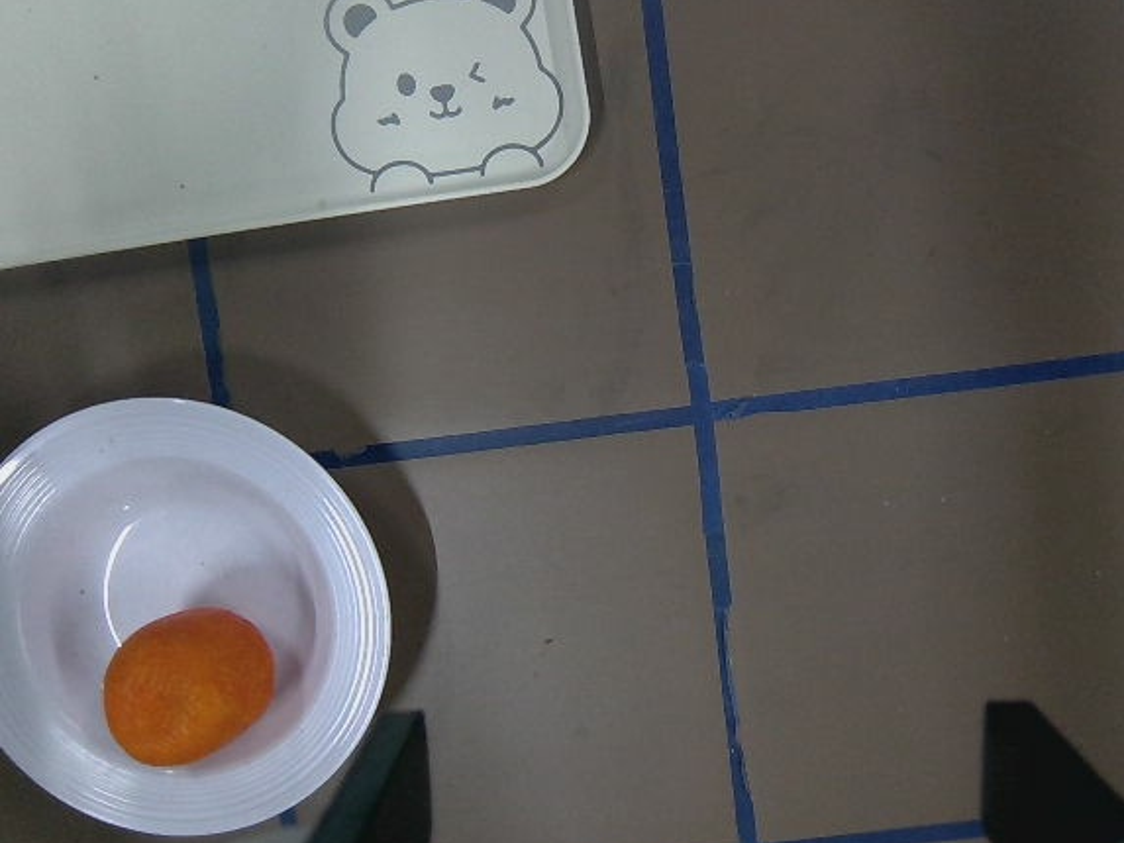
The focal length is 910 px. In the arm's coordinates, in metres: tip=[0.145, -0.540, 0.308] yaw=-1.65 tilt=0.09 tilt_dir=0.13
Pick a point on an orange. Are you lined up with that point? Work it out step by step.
Orange: pixel (189, 681)
Going straight down, the gripper lands at: (668, 493)
Error right in the picture ≈ -0.225 m
Error up in the picture ≈ -0.075 m
Picture right, in the arm's axes = (cos(yaw), sin(yaw)) = (cos(-1.65), sin(-1.65)) = (-0.079, -0.997)
Picture up, in the arm's axes = (-sin(yaw), cos(yaw)) = (0.997, -0.079)
Move = error right × picture right + error up × picture up = -0.225 × (-0.079, -0.997) + (-0.075) × (0.997, -0.079) = (-0.057, 0.230) m
New position = tip + move = (0.145, -0.540) + (-0.057, 0.230) = (0.088, -0.310) m
Distance to move = √((-0.057)² + 0.230²) = 0.237 m
Lined up (within 0.02 m)? 0.237 ≥ 0.02, so no
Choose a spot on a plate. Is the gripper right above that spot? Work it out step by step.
Plate: pixel (146, 506)
Going straight down, the gripper lands at: (668, 493)
Error right in the picture ≈ -0.269 m
Error up in the picture ≈ 0.000 m
Picture right, in the arm's axes = (cos(yaw), sin(yaw)) = (cos(-1.65), sin(-1.65)) = (-0.079, -0.997)
Picture up, in the arm's axes = (-sin(yaw), cos(yaw)) = (0.997, -0.079)
Move = error right × picture right + error up × picture up = -0.269 × (-0.079, -0.997) + 0.000 × (0.997, -0.079) = (0.021, 0.268) m
New position = tip + move = (0.145, -0.540) + (0.021, 0.268) = (0.166, -0.272) m
Distance to move = √(0.021² + 0.268²) = 0.269 m
Lined up (within 0.02 m)? 0.269 ≥ 0.02, so no
